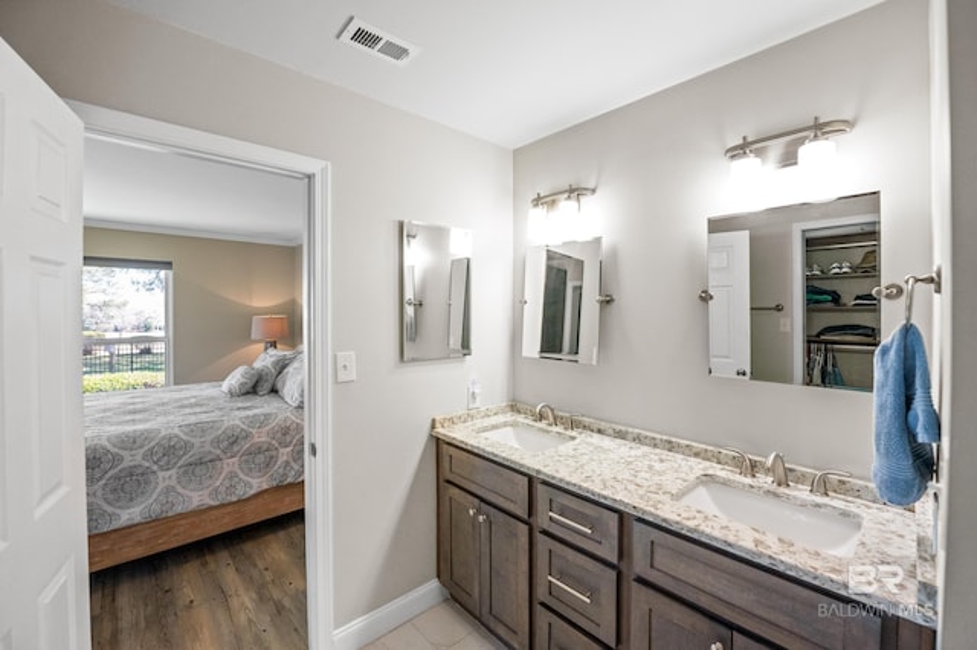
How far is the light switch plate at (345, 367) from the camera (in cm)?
190.4
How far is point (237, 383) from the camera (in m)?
3.785
